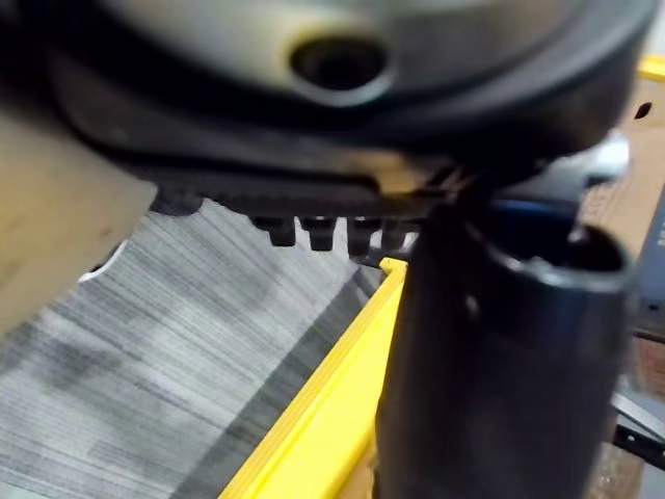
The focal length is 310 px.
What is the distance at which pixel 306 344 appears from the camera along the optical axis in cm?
83.4

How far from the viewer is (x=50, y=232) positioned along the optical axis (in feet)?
0.199

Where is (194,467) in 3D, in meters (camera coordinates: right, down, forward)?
(-0.351, 0.463, 0.721)

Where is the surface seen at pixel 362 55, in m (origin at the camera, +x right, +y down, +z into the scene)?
(0.002, -0.028, 0.040)

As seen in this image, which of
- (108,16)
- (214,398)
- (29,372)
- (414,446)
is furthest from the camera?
(214,398)

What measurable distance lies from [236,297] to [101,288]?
238 mm

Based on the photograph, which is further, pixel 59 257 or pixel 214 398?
pixel 214 398

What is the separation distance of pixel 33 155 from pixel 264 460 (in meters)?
0.634

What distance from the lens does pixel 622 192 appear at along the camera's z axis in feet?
1.918

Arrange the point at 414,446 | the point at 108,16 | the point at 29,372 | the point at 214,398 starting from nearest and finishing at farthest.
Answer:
the point at 108,16
the point at 414,446
the point at 29,372
the point at 214,398

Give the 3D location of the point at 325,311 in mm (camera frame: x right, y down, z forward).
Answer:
(-55, 120, 846)

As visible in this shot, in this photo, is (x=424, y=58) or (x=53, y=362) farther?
(x=53, y=362)

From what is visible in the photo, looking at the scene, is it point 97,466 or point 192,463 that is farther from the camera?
point 192,463

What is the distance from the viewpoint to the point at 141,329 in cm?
59.2

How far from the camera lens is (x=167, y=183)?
57 mm

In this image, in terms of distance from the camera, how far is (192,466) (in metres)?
0.716

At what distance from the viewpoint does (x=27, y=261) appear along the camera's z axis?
6.1 cm

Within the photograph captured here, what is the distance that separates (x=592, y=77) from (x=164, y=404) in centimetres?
79.7

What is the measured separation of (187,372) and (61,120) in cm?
72.2

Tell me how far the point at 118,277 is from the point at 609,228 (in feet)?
2.889

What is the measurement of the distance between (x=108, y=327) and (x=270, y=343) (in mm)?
329

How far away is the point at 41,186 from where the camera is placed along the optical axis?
2.08 inches

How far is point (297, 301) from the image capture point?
787 millimetres
